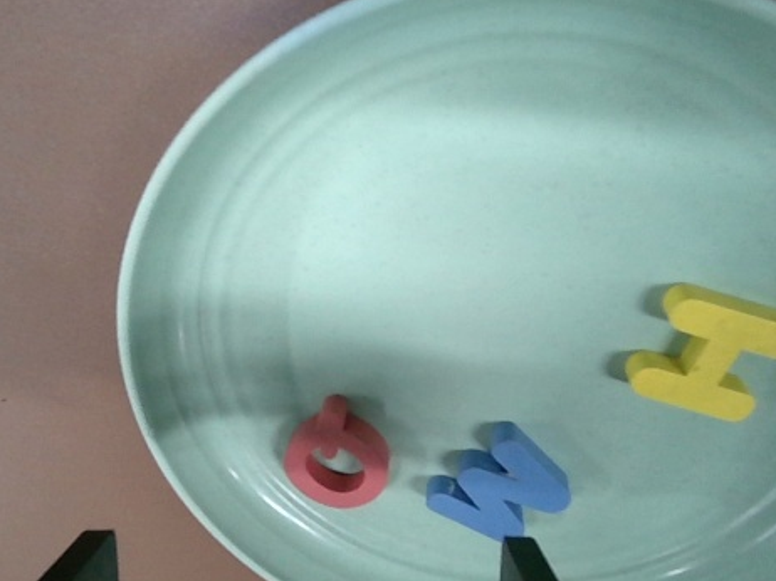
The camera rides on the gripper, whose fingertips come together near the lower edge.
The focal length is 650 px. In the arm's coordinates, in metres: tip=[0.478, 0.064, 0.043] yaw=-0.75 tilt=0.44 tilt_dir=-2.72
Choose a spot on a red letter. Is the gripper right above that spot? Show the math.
Red letter: pixel (341, 454)
Spot straight below the gripper: (344, 452)
Offset right in the picture ≈ 0.000 m
Offset up in the picture ≈ -0.001 m
Picture right, in the arm's axes = (cos(yaw), sin(yaw)) = (cos(-0.75), sin(-0.75)) = (0.732, -0.682)
Picture up, in the arm's axes = (-sin(yaw), cos(yaw)) = (0.682, 0.732)
Move = offset right × picture right + offset up × picture up = 0.000 × (0.732, -0.682) + (-0.001) × (0.682, 0.732) = (-0.001, -0.001) m
New position = tip + move = (0.478, 0.064) + (-0.001, -0.001) = (0.477, 0.063) m
Distance to move = √((-0.001)² + (-0.001)²) = 0.001 m
Lined up (within 0.02 m)? 0.001 < 0.02, so yes
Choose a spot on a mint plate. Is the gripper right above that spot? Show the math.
Mint plate: pixel (481, 165)
Spot straight below the gripper: (344, 452)
Offset right in the picture ≈ 0.035 m
Offset up in the picture ≈ 0.091 m
Picture right, in the arm's axes = (cos(yaw), sin(yaw)) = (cos(-0.75), sin(-0.75)) = (0.732, -0.682)
Picture up, in the arm's axes = (-sin(yaw), cos(yaw)) = (0.682, 0.732)
Move = offset right × picture right + offset up × picture up = 0.035 × (0.732, -0.682) + 0.091 × (0.682, 0.732) = (0.088, 0.043) m
New position = tip + move = (0.478, 0.064) + (0.088, 0.043) = (0.566, 0.107) m
Distance to move = √(0.088² + 0.043²) = 0.098 m
Lined up (within 0.02 m)? 0.098 ≥ 0.02, so no
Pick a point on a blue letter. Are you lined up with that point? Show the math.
Blue letter: pixel (501, 482)
Spot straight below the gripper: (344, 452)
Offset right in the picture ≈ 0.049 m
Offset up in the picture ≈ -0.001 m
Picture right, in the arm's axes = (cos(yaw), sin(yaw)) = (cos(-0.75), sin(-0.75)) = (0.732, -0.682)
Picture up, in the arm's axes = (-sin(yaw), cos(yaw)) = (0.682, 0.732)
Move = offset right × picture right + offset up × picture up = 0.049 × (0.732, -0.682) + (-0.001) × (0.682, 0.732) = (0.035, -0.034) m
New position = tip + move = (0.478, 0.064) + (0.035, -0.034) = (0.513, 0.030) m
Distance to move = √(0.035² + (-0.034)²) = 0.049 m
Lined up (within 0.02 m)? 0.049 ≥ 0.02, so no
